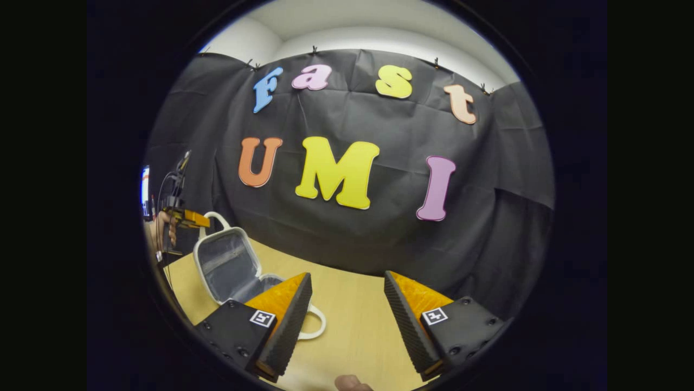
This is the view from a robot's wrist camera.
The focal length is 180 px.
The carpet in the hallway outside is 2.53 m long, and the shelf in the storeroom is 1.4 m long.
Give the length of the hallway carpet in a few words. 2.53 m long
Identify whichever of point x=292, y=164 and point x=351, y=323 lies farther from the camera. point x=292, y=164
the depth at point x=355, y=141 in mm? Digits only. 699
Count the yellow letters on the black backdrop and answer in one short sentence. There are two yellow letters on the backdrop.
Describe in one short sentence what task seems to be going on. The gripper seems to be about to handle the open carrying case on the table.
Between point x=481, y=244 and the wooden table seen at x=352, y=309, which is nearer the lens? wooden table seen at x=352, y=309
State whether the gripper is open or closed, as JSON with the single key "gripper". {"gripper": "open"}
